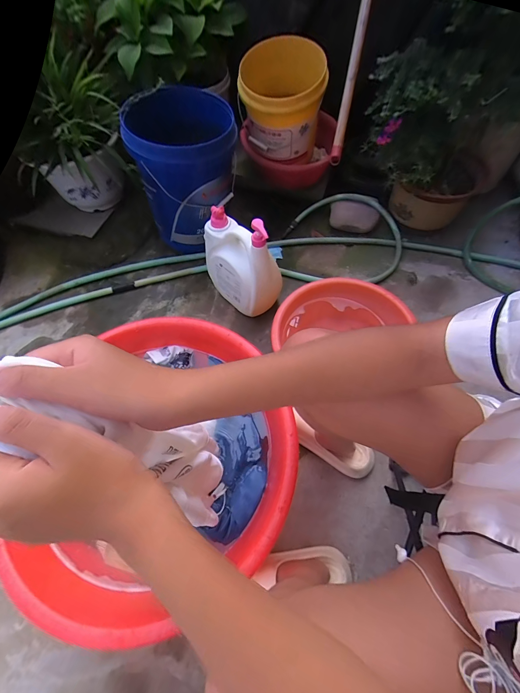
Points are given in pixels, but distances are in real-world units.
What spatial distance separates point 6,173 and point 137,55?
622 mm

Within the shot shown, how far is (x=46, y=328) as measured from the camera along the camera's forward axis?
92.1 centimetres

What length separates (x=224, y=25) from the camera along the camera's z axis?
977 mm

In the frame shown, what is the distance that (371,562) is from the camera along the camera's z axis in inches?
23.38

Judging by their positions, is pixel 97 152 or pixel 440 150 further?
pixel 97 152

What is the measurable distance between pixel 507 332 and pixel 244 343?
19.45 inches

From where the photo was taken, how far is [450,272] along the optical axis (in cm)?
93.2

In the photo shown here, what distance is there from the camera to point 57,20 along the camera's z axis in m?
0.955

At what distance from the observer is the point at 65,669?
0.546 m

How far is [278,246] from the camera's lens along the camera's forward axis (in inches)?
41.49

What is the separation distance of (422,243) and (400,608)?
101.2cm

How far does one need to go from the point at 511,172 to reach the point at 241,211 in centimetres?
89.6

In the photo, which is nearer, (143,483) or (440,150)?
(143,483)

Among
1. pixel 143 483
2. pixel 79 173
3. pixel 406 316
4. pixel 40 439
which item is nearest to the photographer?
pixel 40 439

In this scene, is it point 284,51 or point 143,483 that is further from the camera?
point 284,51

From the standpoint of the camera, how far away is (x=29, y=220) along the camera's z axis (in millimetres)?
1122

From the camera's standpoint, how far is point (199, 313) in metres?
0.948

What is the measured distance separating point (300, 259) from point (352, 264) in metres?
0.180

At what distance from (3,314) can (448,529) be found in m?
1.226

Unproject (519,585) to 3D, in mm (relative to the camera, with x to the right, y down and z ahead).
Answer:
(206, 190, 231)

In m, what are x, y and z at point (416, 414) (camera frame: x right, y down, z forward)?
(0.180, 0.078, 0.334)

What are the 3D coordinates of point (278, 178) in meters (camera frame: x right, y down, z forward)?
(0.067, -0.616, 1.066)

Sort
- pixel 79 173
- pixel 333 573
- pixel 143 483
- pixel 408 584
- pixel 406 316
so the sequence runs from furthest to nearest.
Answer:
pixel 79 173 → pixel 406 316 → pixel 333 573 → pixel 408 584 → pixel 143 483
